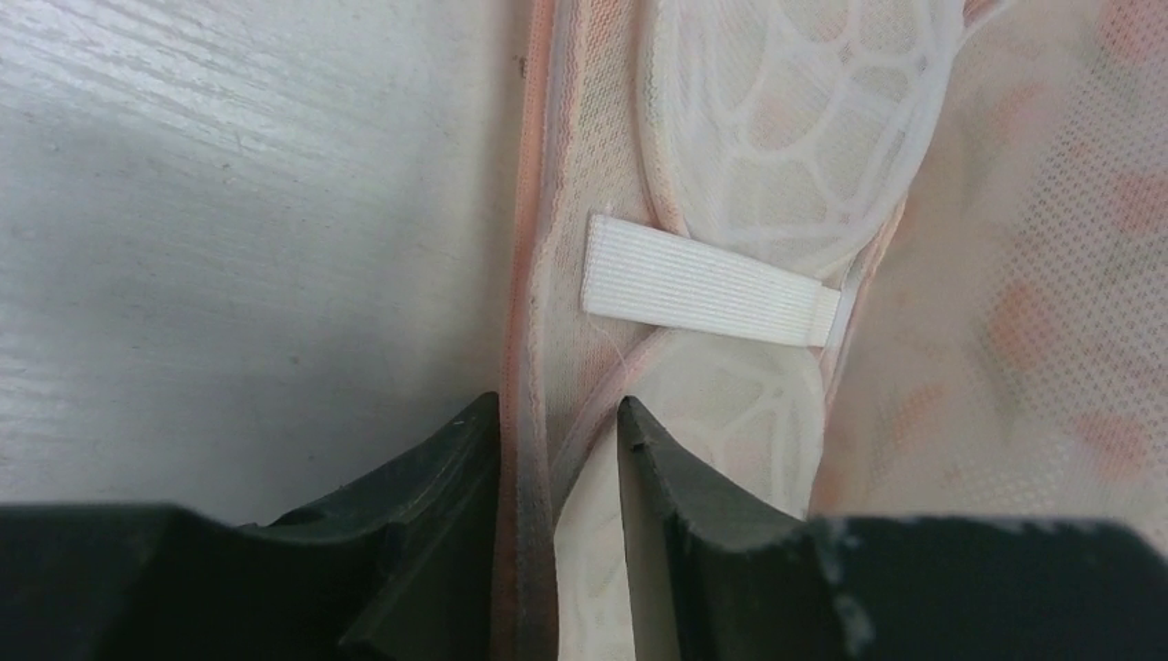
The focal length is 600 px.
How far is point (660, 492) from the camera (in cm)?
8.5
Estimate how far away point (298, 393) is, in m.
0.12
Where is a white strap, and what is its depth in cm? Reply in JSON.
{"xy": [663, 281], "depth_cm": 15.3}
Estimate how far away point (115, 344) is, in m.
0.10
